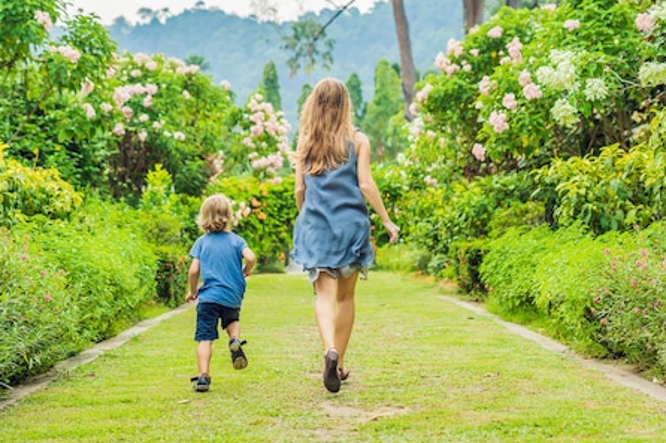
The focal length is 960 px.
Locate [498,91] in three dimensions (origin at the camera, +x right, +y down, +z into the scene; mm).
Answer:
(2079, -1636, 12000)

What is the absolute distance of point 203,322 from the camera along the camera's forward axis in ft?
20.9

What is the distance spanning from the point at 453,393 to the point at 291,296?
30.1ft

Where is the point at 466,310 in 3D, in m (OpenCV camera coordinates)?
(1.56, 1.04, 11.14)

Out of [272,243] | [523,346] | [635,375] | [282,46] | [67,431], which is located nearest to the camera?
[67,431]

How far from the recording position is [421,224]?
1585cm

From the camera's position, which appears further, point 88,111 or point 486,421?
point 88,111

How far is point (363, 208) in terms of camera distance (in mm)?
6205

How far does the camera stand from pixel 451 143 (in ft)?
50.4

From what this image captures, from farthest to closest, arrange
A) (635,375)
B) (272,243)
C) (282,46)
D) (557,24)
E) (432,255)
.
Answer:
(282,46) > (272,243) > (432,255) > (557,24) > (635,375)

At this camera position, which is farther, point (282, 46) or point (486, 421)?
point (282, 46)

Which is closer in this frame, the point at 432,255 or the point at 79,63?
the point at 79,63

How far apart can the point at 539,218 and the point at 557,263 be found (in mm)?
4334

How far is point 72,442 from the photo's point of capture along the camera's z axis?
4.50m

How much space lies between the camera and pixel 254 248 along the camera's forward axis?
20.5m

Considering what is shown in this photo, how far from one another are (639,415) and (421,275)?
14102 millimetres

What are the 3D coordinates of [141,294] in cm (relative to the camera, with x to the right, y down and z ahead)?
(-199, 76, 993)

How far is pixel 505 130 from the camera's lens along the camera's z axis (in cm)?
1152

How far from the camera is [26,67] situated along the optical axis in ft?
39.1

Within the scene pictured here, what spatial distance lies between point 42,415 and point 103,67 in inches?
289

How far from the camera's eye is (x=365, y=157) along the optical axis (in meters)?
6.17

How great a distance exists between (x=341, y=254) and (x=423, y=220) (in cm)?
1072

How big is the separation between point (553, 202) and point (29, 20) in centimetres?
635
